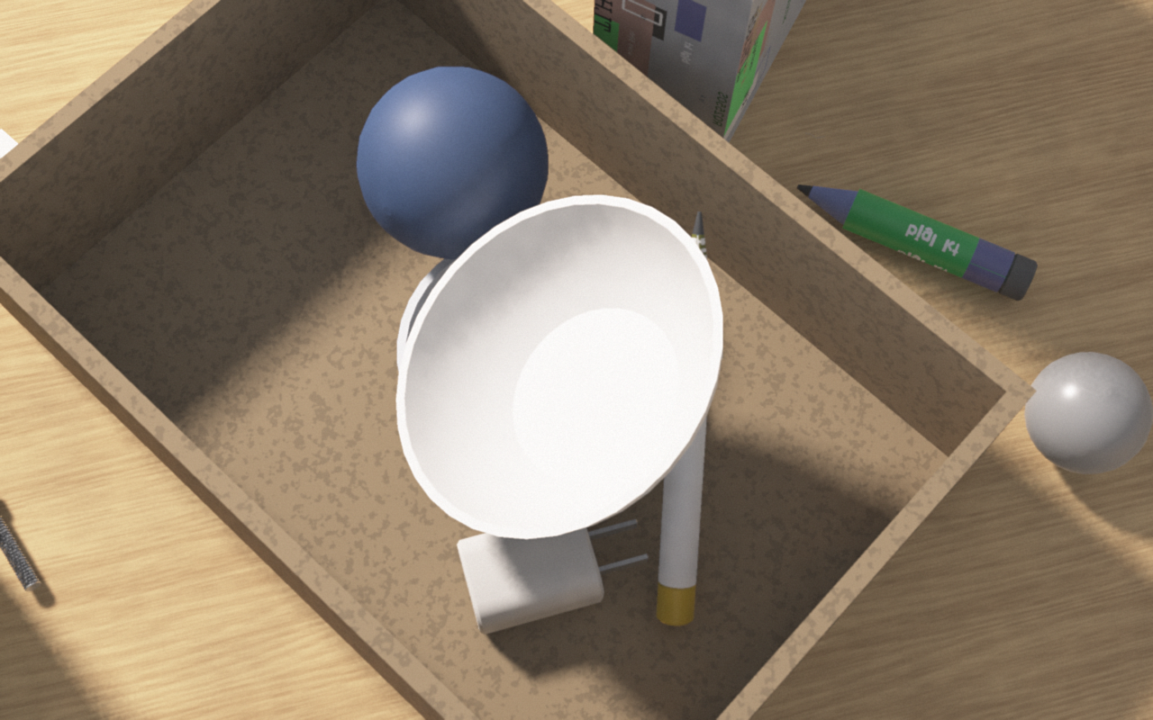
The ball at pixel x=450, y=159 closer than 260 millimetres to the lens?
No
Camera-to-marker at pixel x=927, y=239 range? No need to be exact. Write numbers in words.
Five hundred seventy-seven millimetres
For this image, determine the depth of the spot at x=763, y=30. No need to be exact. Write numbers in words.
Five hundred fifty-five millimetres
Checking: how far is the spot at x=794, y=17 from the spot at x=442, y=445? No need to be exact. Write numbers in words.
Two hundred thirty-eight millimetres
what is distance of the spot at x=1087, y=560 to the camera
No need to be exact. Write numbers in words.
Five hundred fifty millimetres
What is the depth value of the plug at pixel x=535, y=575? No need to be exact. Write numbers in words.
Five hundred nineteen millimetres
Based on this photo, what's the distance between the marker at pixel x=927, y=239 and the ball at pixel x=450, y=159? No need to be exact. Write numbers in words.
One hundred eighty-four millimetres
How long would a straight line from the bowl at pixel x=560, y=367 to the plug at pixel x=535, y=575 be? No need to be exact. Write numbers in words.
Seventy millimetres
